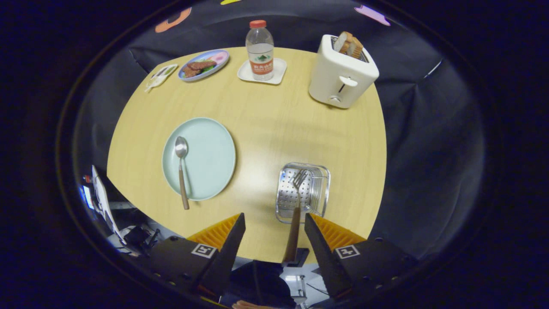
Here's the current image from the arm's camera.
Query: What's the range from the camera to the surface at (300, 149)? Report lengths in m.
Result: 0.306 m.
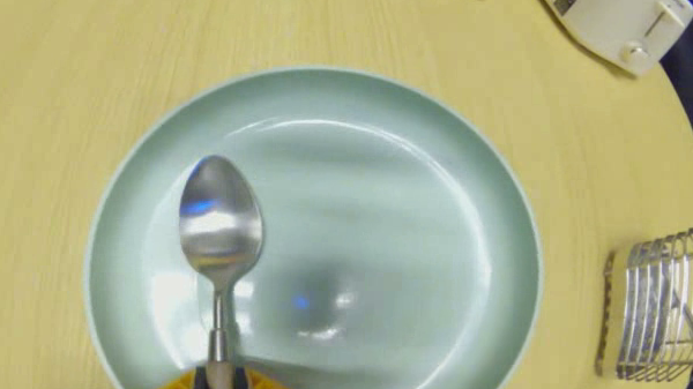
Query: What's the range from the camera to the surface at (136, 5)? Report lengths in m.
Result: 0.209 m.
